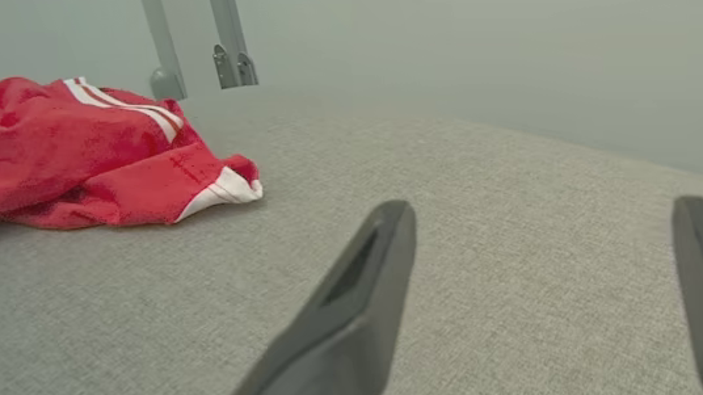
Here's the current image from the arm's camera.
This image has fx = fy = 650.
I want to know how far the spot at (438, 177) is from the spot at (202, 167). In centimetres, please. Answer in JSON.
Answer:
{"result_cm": 13.8}
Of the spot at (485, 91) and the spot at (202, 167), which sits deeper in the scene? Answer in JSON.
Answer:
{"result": "spot at (485, 91)"}
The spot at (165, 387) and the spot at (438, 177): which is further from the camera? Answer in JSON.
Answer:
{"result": "spot at (438, 177)"}
